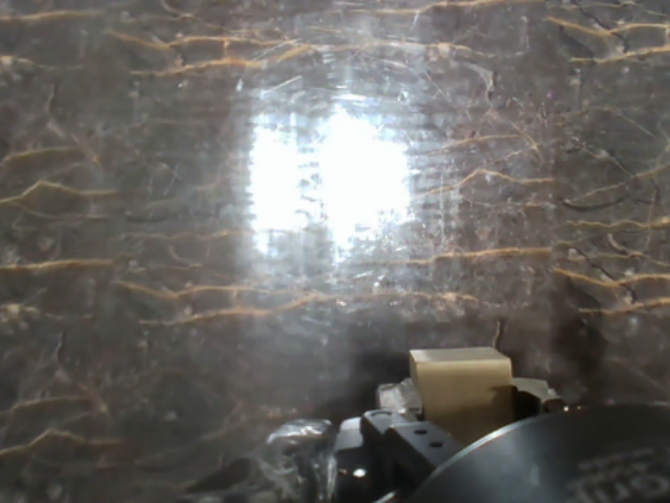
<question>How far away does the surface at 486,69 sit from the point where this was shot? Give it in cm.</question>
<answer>36.9</answer>
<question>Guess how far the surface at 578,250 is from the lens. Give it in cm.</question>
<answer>36.7</answer>
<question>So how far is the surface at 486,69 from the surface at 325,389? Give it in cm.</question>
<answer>21.0</answer>
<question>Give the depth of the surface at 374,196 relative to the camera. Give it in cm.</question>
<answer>37.2</answer>
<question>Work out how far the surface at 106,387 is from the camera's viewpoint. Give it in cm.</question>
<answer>37.7</answer>
